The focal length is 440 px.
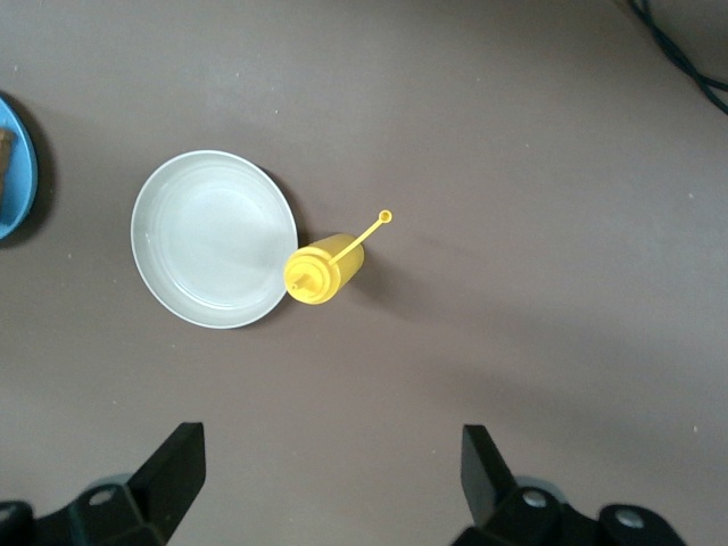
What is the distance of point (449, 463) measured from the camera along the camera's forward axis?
52.0cm

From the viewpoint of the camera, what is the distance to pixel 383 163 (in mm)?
469

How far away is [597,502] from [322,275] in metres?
0.427

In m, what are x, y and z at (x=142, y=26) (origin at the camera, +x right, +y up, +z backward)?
(-0.248, 0.274, -0.482)

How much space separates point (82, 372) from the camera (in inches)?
22.68

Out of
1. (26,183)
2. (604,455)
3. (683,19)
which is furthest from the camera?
(26,183)

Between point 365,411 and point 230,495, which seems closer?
point 365,411

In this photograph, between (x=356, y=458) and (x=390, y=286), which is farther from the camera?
(x=356, y=458)

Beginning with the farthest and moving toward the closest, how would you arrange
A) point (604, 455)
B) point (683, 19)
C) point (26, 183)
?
point (26, 183) → point (604, 455) → point (683, 19)

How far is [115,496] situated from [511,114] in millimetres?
449

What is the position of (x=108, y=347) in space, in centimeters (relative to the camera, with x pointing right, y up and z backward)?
(-33.3, -9.4, -56.3)

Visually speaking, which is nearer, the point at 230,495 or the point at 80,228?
the point at 80,228

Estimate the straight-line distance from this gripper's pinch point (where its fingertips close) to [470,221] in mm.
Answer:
345

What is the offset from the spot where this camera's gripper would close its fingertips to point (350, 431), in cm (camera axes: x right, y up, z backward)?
(-0.8, -13.0, -36.8)

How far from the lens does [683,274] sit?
444mm

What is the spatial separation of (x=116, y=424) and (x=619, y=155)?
683 mm

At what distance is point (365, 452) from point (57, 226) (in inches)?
18.60

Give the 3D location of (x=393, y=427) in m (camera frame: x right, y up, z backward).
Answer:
(0.031, -0.181, -0.523)

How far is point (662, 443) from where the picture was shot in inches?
18.83

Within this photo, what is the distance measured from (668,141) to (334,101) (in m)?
0.335

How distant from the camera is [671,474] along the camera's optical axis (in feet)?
1.585

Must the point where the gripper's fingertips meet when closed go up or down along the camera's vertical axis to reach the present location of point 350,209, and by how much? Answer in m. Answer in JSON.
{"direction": "up", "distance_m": 0.131}

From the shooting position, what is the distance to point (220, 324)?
1.662 ft

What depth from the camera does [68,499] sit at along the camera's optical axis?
61.8 centimetres

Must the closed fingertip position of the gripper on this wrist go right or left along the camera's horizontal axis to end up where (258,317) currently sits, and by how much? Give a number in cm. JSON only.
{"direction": "left", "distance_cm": 11.0}

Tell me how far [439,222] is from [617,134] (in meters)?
0.192

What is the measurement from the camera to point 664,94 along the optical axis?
1.373 feet
